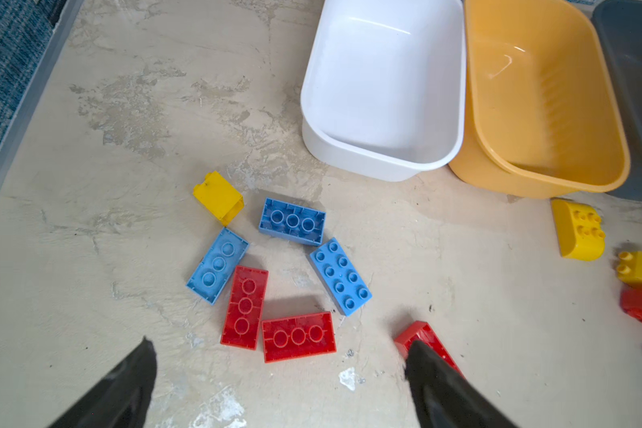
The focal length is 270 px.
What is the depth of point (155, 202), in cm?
29.0
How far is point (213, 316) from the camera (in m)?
0.260
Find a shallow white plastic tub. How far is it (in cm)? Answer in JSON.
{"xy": [382, 89], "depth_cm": 34.9}
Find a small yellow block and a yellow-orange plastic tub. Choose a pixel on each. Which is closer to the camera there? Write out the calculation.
Small yellow block: at (217, 193), depth: about 26.5 cm
Yellow-orange plastic tub: at (543, 146), depth: about 33.8 cm
Compare the depths: 26.5 < 33.8
Closer to the camera: small yellow block
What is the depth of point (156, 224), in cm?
28.3
